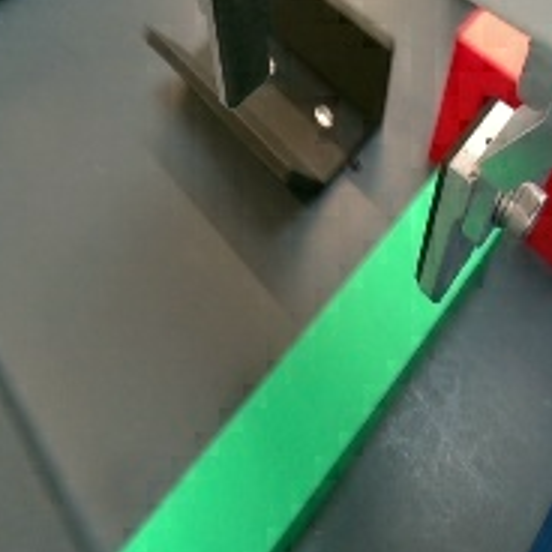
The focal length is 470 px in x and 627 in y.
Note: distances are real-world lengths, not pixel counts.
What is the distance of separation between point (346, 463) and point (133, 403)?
0.103 m

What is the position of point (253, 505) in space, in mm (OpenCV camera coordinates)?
(-8, 63, 173)

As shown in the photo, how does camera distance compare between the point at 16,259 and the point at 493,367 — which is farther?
the point at 16,259

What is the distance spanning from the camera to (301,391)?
0.618ft

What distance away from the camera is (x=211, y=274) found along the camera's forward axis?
0.836ft

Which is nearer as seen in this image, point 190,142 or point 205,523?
point 205,523

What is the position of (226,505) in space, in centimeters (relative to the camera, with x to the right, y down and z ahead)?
(-1.8, 6.3, 17.3)

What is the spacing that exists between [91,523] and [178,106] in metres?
0.190

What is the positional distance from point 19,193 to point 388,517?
0.245 m

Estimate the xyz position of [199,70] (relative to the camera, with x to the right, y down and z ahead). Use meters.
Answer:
(-0.044, -0.091, 0.276)

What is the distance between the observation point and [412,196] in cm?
26.7

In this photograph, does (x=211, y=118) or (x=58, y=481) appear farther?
(x=211, y=118)

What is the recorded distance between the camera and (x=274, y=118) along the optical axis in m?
0.288

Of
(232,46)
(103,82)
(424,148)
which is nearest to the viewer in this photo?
(232,46)

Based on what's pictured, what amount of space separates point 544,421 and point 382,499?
0.272 ft

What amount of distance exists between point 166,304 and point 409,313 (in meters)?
0.125

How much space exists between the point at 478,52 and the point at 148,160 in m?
0.191

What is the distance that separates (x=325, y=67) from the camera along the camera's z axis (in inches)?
11.53

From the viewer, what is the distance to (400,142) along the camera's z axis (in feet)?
0.931

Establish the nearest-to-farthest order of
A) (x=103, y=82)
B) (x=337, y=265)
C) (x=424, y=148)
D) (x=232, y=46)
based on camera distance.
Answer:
(x=232, y=46), (x=337, y=265), (x=424, y=148), (x=103, y=82)

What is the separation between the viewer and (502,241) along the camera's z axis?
0.251 metres

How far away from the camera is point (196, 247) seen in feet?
0.859

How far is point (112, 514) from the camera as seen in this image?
21.0 cm
